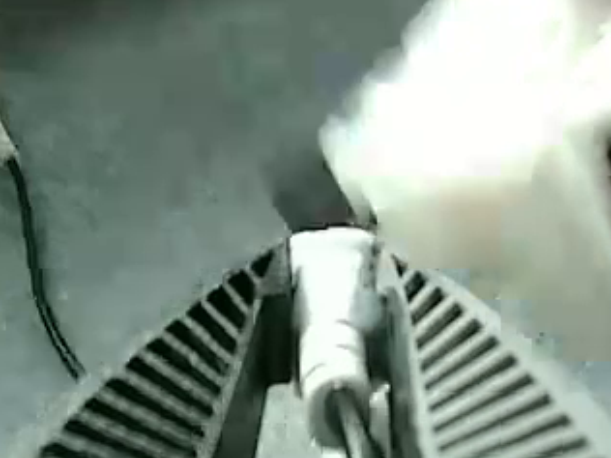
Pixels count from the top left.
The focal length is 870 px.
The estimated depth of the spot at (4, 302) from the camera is 11.0 inches.
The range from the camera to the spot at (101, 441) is 3.7 inches.
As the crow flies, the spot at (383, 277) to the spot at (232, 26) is 11.6 inches.
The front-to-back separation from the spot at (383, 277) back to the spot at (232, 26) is 10.7 inches.
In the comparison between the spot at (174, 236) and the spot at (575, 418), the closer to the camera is the spot at (575, 418).
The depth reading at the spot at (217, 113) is 13.8 inches.
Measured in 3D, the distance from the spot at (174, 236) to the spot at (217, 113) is 2.8 inches.
